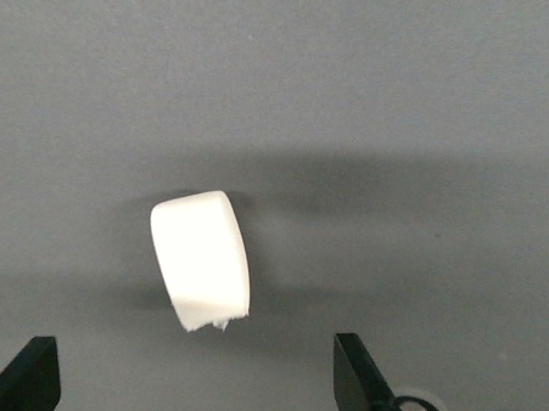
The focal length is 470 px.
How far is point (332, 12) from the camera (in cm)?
21.2
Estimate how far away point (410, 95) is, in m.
0.221
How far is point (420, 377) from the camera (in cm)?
25.9
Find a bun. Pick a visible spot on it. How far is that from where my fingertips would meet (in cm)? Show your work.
Where the fingertips would meet: pixel (198, 365), depth: about 16.4 cm
Bun: pixel (200, 258), depth: about 20.7 cm
Ahead = object depth - fingertip depth = 20.7 - 16.4 = 4.3 cm
Right of the fingertips: about -0.2 cm
Down from the fingertips: about -3.1 cm
Distance = sqrt(ahead^2 + right^2 + down^2) = sqrt(4.3^2 + (-0.2)^2 + (-3.1)^2) = 5.3 cm
